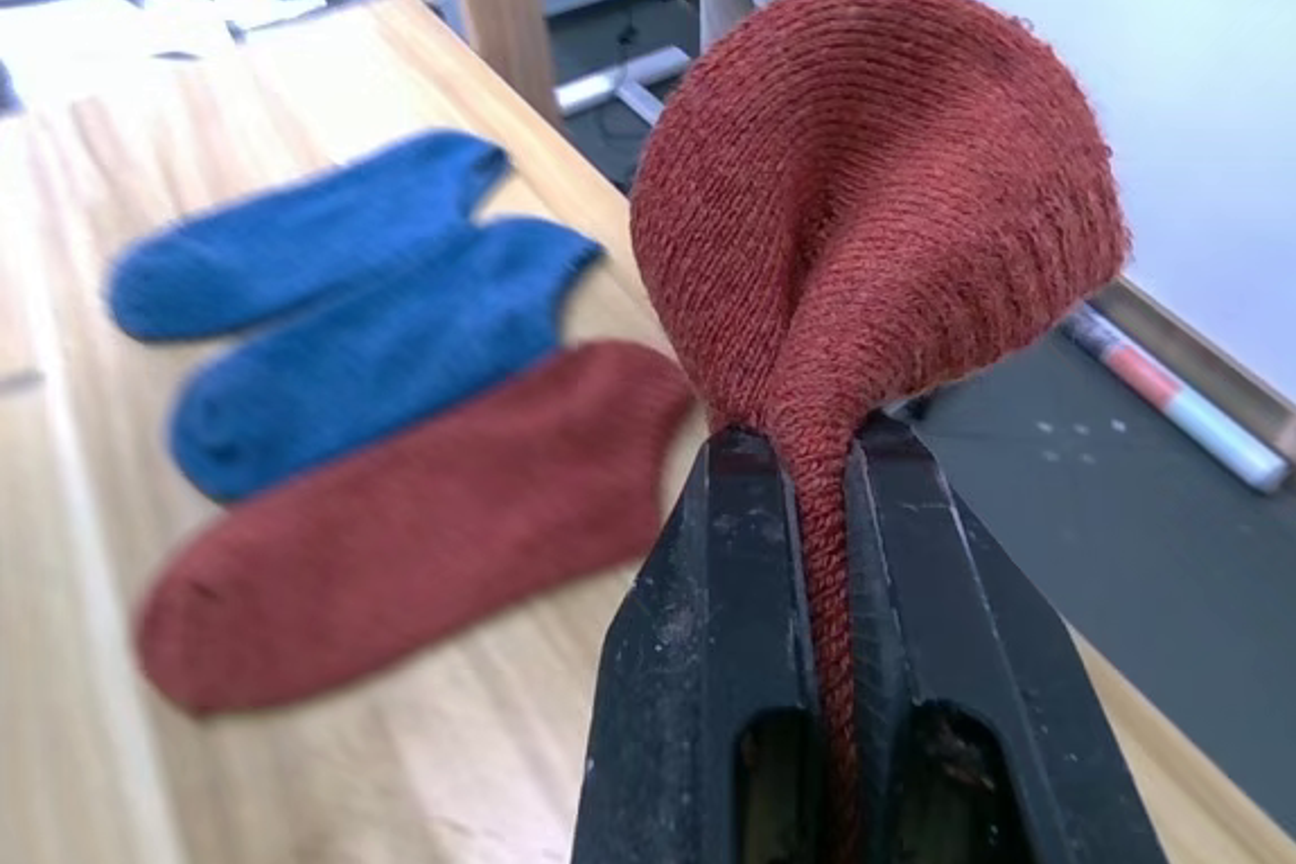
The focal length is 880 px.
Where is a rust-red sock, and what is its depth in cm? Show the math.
Position in the image: (520, 492)
Edges: (144, 669), (686, 414)
Span in pixels = √((686 - 144)² + (669 - 414)²) = 599 px
Real span ≈ 19.6 cm
Distance = focal length · real span / span in pixels = 880 · 19.6 / 599 = 28.8 cm
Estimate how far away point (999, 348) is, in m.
0.10
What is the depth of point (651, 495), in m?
0.31
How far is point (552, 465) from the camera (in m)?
0.31
